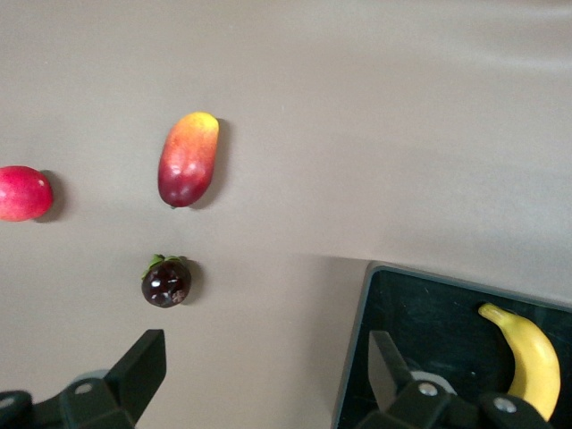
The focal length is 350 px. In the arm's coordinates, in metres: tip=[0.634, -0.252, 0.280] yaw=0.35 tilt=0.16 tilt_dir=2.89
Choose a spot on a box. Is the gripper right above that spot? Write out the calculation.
Box: at (437, 331)
Where the gripper would land: (311, 267)
Offset right in the image ≈ 0.154 m
Offset up in the image ≈ -0.077 m
Image right, in the arm's axes = (cos(yaw), sin(yaw)) = (cos(0.35), sin(0.35)) = (0.939, 0.343)
Image up, in the arm's axes = (-sin(yaw), cos(yaw)) = (-0.343, 0.939)
Move = offset right × image right + offset up × image up = 0.154 × (0.939, 0.343) + (-0.077) × (-0.343, 0.939) = (0.171, -0.019) m
Goal = tip + move = (0.634, -0.252) + (0.171, -0.019) = (0.805, -0.271) m
Distance to move = √(0.171² + (-0.019)²) = 0.172 m
Lined up (within 0.02 m)? 0.172 ≥ 0.02, so no
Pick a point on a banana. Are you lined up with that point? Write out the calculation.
Banana: at (533, 363)
Where the gripper would land: (311, 267)
Offset right in the image ≈ 0.243 m
Offset up in the image ≈ -0.098 m
Image right, in the arm's axes = (cos(yaw), sin(yaw)) = (cos(0.35), sin(0.35)) = (0.939, 0.343)
Image up, in the arm's axes = (-sin(yaw), cos(yaw)) = (-0.343, 0.939)
Move = offset right × image right + offset up × image up = 0.243 × (0.939, 0.343) + (-0.098) × (-0.343, 0.939) = (0.262, -0.009) m
Goal = tip + move = (0.634, -0.252) + (0.262, -0.009) = (0.896, -0.261) m
Distance to move = √(0.262² + (-0.009)²) = 0.262 m
Lined up (within 0.02 m)? 0.262 ≥ 0.02, so no
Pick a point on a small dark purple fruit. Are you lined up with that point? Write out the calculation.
Small dark purple fruit: at (166, 281)
Where the gripper would land: (311, 267)
Offset right in the image ≈ -0.172 m
Offset up in the image ≈ -0.011 m
Image right, in the arm's axes = (cos(yaw), sin(yaw)) = (cos(0.35), sin(0.35)) = (0.939, 0.343)
Image up, in the arm's axes = (-sin(yaw), cos(yaw)) = (-0.343, 0.939)
Move = offset right × image right + offset up × image up = -0.172 × (0.939, 0.343) + (-0.011) × (-0.343, 0.939) = (-0.158, -0.069) m
Goal = tip + move = (0.634, -0.252) + (-0.158, -0.069) = (0.476, -0.321) m
Distance to move = √((-0.158)² + (-0.069)²) = 0.172 m
Lined up (within 0.02 m)? 0.172 ≥ 0.02, so no
